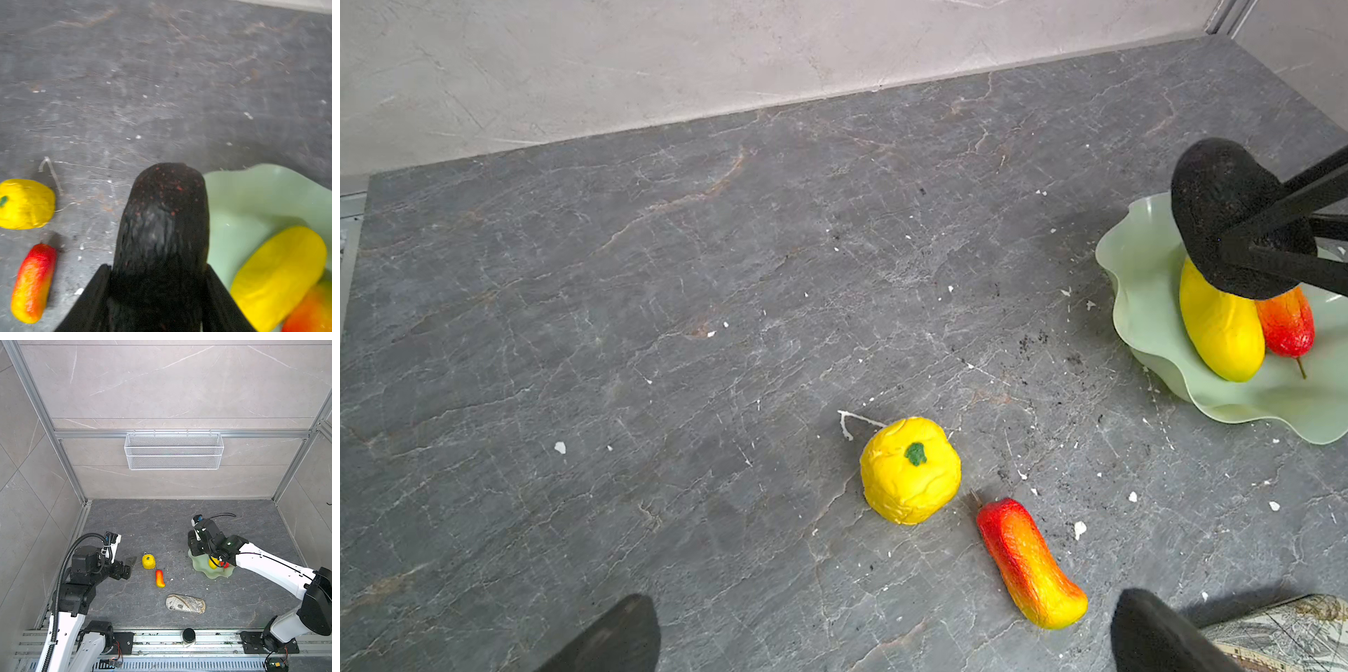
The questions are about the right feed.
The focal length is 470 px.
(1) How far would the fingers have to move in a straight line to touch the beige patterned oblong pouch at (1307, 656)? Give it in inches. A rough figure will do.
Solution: 14 inches from the fingertips.
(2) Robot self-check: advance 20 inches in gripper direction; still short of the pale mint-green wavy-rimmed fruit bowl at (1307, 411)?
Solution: no
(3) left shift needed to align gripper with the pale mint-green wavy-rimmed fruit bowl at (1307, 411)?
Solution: no
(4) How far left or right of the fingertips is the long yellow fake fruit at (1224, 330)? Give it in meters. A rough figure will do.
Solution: For the long yellow fake fruit at (1224, 330): 0.29 meters right.
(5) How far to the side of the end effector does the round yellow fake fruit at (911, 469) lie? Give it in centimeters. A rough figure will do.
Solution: Just about 2 centimeters right.
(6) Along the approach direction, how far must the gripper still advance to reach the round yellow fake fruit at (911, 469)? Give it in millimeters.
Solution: Looks like 170 millimeters.
